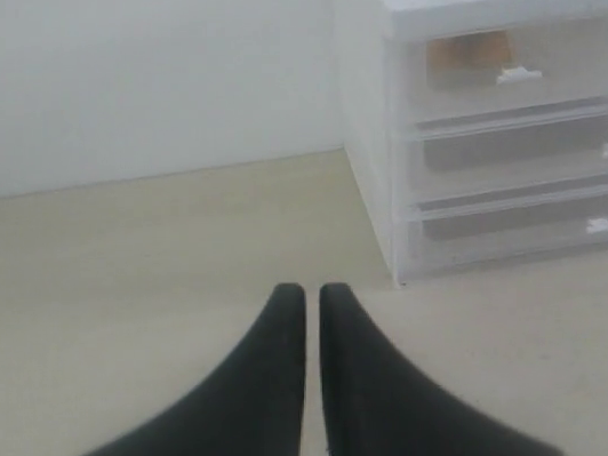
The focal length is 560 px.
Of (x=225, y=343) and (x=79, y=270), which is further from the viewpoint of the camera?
(x=79, y=270)

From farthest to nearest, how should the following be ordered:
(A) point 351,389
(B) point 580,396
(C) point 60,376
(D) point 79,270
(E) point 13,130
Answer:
(E) point 13,130 → (D) point 79,270 → (C) point 60,376 → (B) point 580,396 → (A) point 351,389

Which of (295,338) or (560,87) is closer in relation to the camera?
(295,338)

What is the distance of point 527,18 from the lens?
13.83 inches

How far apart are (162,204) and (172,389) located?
0.26 meters

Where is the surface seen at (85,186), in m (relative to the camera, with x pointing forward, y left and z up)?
(0.690, 0.266, 0.050)

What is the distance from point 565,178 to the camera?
17.49 inches

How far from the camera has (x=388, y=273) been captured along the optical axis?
1.659 feet

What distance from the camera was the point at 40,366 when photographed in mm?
467

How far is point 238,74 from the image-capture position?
628 millimetres

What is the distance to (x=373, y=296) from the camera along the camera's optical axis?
19.07 inches

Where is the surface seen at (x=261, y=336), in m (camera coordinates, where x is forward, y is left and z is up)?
(0.093, 0.007, -0.018)

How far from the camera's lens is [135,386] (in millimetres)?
439

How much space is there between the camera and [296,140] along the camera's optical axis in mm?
683

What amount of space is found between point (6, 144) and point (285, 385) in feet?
2.22

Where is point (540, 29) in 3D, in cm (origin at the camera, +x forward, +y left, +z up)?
(36.6, -15.7, 13.2)

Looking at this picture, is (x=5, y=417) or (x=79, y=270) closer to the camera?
(x=5, y=417)

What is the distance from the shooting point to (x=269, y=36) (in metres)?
0.60

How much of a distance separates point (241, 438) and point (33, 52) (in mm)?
633

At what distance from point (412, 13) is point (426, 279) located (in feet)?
0.78

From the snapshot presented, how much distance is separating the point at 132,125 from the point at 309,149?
0.691 feet

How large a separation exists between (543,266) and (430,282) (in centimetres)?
9.9

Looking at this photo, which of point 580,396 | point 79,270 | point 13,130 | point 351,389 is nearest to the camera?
point 351,389
